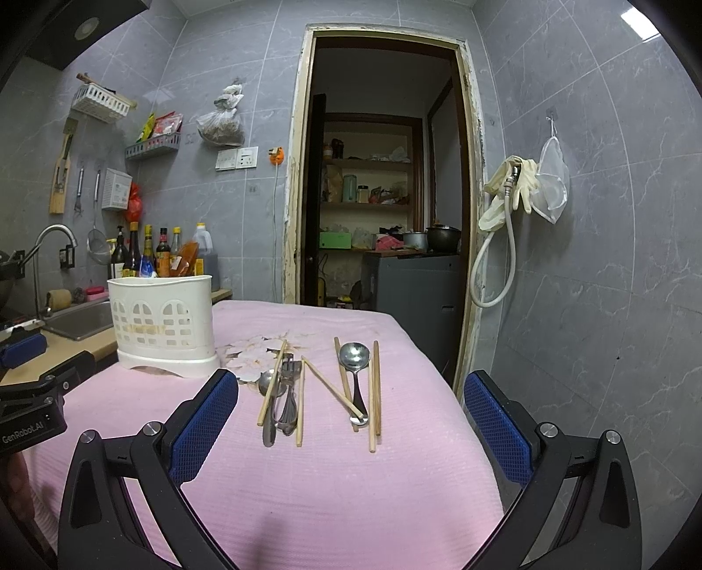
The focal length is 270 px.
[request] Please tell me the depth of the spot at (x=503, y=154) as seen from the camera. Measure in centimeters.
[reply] around 86.3 centimetres
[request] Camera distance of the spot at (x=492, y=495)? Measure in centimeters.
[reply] around 13.5 centimetres
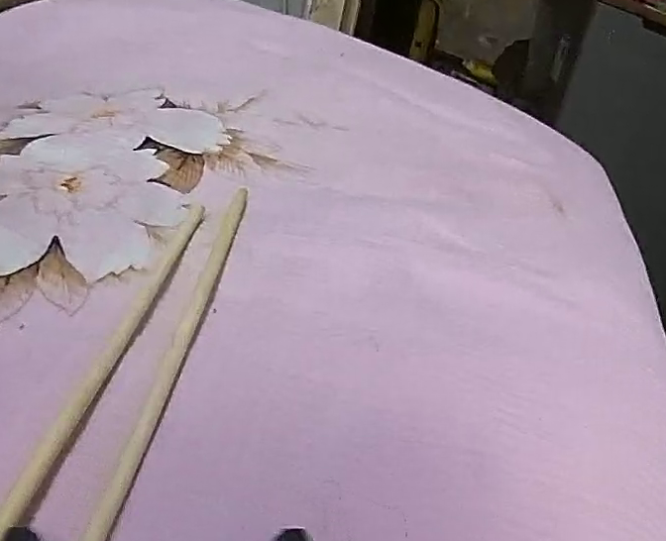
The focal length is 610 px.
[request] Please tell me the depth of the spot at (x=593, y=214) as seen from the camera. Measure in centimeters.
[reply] around 33.9 centimetres
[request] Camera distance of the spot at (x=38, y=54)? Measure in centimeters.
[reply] around 33.7 centimetres
